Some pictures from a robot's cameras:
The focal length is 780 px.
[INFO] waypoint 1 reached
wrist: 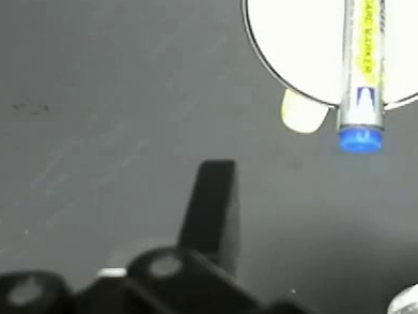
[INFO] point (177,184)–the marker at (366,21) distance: 0.210 meters
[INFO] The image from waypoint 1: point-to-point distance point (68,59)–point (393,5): 0.196 meters
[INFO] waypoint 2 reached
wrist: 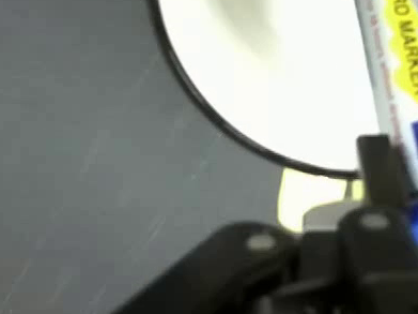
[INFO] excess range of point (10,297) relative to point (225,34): 0.139 meters
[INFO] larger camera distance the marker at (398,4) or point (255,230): the marker at (398,4)
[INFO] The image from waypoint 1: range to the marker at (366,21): 0.281 meters
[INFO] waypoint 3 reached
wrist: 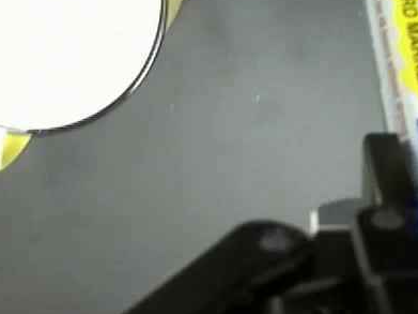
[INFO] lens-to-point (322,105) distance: 0.354 meters
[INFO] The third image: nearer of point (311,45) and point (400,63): point (400,63)
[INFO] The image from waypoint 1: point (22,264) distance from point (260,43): 0.263 meters
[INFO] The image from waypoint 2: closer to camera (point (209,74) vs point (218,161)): point (209,74)
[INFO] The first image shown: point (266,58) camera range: 0.321 meters
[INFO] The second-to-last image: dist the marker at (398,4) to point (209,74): 0.046 meters
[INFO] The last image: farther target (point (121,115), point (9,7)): point (121,115)
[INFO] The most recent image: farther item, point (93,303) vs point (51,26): point (93,303)
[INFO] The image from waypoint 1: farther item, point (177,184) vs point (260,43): point (177,184)
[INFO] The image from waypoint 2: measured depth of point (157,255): 0.302 meters
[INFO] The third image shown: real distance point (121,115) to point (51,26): 0.105 meters
